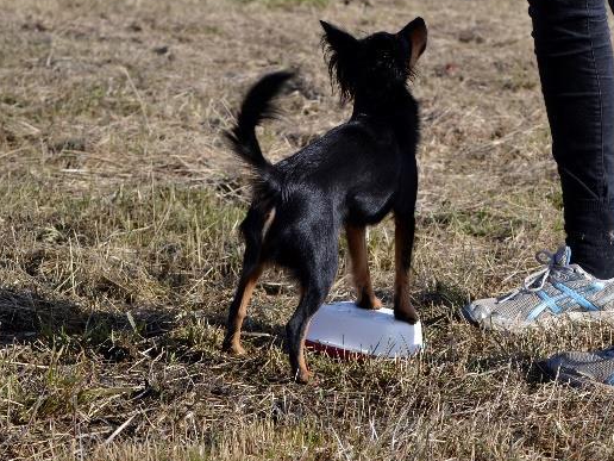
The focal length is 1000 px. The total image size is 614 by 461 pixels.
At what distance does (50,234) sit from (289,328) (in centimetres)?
170

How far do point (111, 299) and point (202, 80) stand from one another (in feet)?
12.9

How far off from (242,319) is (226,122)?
325cm

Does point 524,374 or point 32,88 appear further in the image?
point 32,88

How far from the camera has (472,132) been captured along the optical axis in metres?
5.97

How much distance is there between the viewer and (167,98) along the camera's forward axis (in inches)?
260

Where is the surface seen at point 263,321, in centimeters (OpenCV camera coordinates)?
(-14, 30, 330)

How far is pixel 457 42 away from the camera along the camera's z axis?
932cm

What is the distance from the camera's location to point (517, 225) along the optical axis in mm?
4355

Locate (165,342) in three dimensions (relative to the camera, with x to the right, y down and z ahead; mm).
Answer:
(-424, 337, 3053)

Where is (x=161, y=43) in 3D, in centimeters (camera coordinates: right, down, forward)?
(-127, -163, 882)

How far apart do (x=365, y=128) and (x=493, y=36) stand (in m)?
6.67

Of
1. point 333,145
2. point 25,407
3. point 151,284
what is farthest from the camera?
point 151,284

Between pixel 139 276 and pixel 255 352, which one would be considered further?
pixel 139 276

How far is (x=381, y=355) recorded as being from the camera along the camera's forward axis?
293 centimetres

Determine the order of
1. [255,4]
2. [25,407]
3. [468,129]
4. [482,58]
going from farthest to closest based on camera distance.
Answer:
[255,4]
[482,58]
[468,129]
[25,407]

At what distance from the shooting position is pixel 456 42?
9312 millimetres

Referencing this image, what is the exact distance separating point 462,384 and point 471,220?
5.99 feet

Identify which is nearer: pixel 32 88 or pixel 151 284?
pixel 151 284

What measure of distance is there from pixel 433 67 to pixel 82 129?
10.7ft

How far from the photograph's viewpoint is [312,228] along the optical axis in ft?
9.28

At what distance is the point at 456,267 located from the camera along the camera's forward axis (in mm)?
3829

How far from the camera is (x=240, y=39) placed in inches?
357
